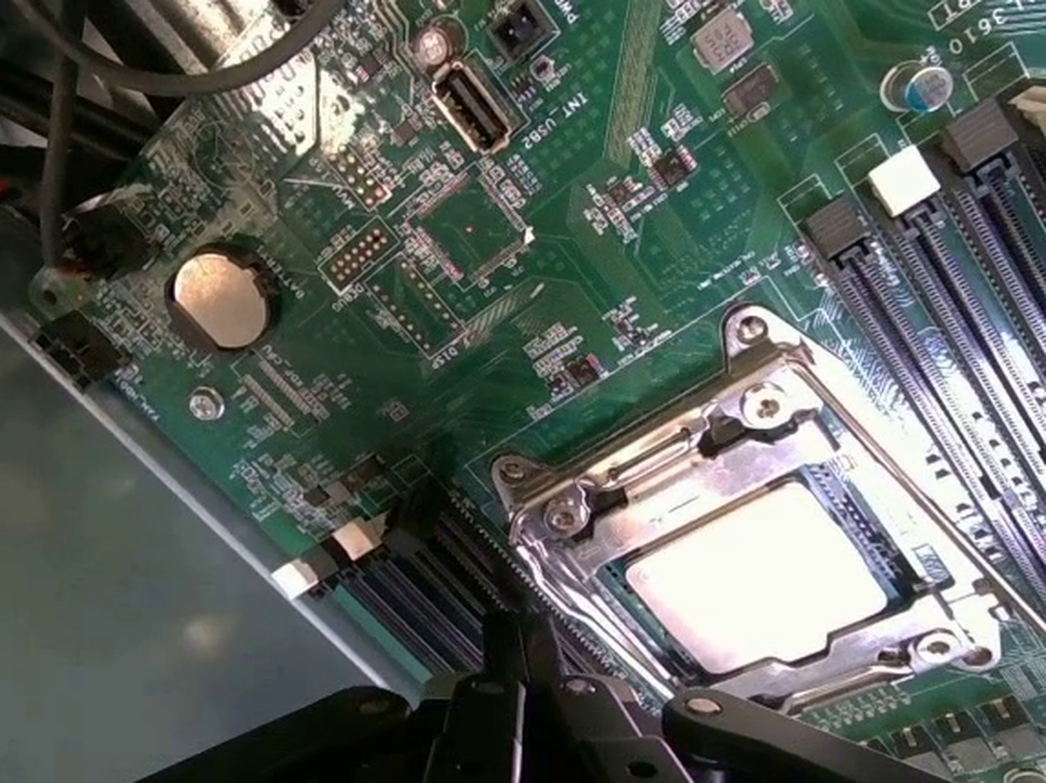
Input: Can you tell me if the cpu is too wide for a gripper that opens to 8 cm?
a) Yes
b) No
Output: b)
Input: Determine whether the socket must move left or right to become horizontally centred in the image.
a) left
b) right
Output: a)
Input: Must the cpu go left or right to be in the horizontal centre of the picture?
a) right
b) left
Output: b)
